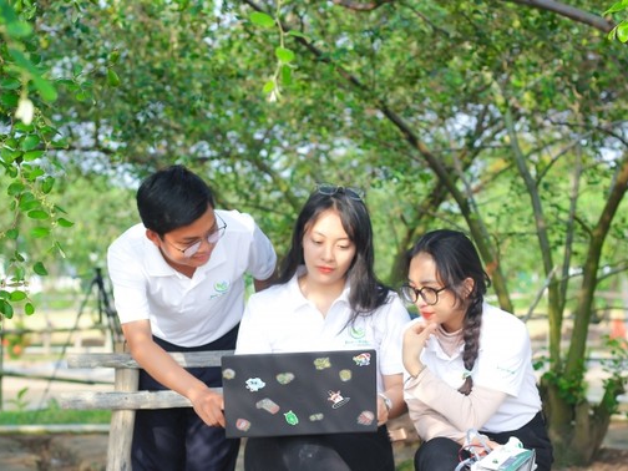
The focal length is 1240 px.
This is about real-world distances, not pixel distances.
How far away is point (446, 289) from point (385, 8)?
13.8 ft

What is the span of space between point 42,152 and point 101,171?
19.3ft

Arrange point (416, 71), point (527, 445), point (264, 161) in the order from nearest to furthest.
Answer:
point (527, 445) < point (416, 71) < point (264, 161)

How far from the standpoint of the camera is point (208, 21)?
7.30 meters

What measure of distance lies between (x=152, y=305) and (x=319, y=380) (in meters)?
0.93

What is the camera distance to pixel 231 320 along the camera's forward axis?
4.20 m

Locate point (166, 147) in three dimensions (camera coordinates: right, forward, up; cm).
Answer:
(-98, 826, 59)

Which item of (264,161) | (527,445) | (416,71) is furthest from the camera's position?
(264,161)

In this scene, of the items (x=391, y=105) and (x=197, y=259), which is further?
(x=391, y=105)

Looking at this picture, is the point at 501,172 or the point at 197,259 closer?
the point at 197,259

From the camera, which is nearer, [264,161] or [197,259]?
[197,259]

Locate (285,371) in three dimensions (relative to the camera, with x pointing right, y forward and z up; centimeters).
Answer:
(-8, 333, -37)

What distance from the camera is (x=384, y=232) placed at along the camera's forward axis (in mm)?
12334

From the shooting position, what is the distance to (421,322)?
3.59m

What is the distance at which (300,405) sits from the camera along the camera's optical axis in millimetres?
3383

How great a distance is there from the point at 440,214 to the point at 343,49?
2.21 meters

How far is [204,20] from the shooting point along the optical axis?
711cm

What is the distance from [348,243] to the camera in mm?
3706

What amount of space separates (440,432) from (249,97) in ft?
16.4

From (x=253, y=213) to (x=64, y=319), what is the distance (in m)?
19.7

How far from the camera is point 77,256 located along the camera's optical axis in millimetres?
23512

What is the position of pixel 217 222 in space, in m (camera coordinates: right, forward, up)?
(-0.31, 3.95, 0.04)

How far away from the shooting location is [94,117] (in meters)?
7.45
